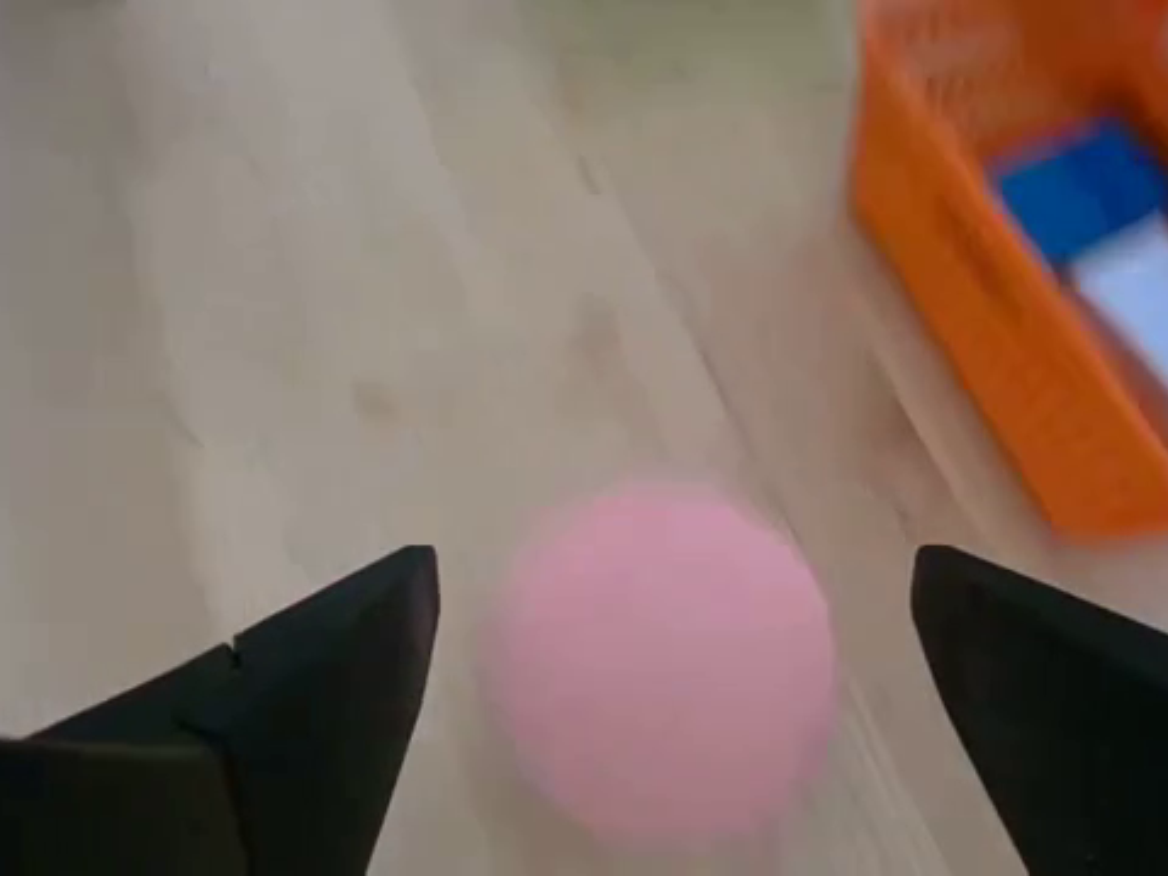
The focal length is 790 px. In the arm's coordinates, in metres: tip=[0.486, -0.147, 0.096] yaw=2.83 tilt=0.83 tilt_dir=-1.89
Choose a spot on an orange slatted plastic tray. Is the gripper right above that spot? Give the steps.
Orange slatted plastic tray: pixel (991, 71)
Where the gripper would land: (676, 574)
Offset right in the image ~ 0.104 m
Offset up in the image ~ 0.166 m
Image right, in the arm's axes = (cos(yaw), sin(yaw)) = (cos(2.83), sin(2.83)) = (-0.952, 0.307)
Image up, in the arm's axes = (-sin(yaw), cos(yaw)) = (-0.307, -0.952)
Move = offset right * image right + offset up * image up = 0.104 * (-0.952, 0.307) + 0.166 * (-0.307, -0.952) = (-0.150, -0.126) m
Goal = tip + move = (0.486, -0.147) + (-0.150, -0.126) = (0.336, -0.273) m
Distance to move = sqrt((-0.150)**2 + (-0.126)**2) = 0.196 m
Lined up (within 0.02 m)? 0.196 >= 0.02, so no
